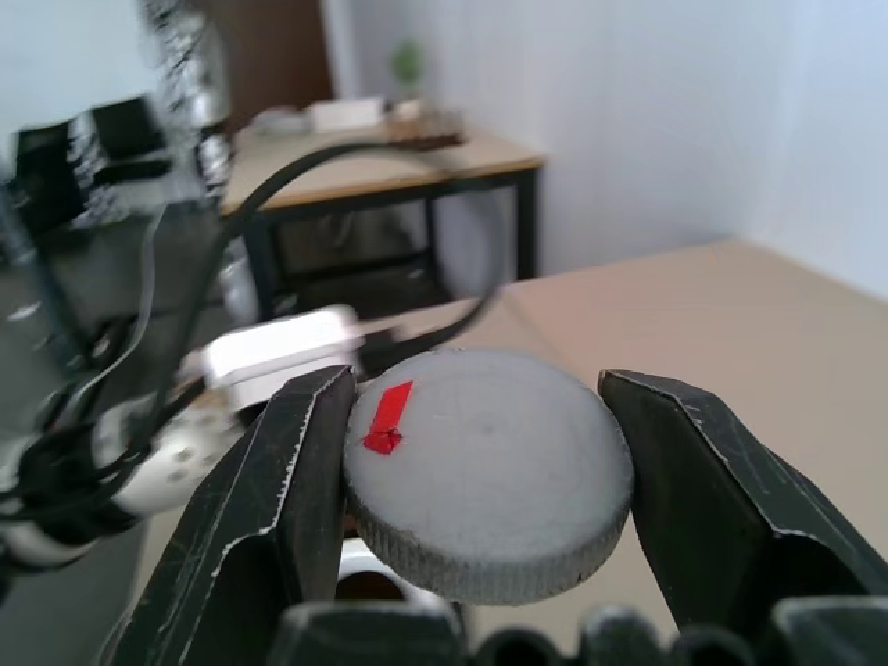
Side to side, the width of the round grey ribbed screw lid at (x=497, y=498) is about 4.3 centimetres.
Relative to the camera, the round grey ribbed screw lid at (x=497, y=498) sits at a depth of 7.8 centimetres.
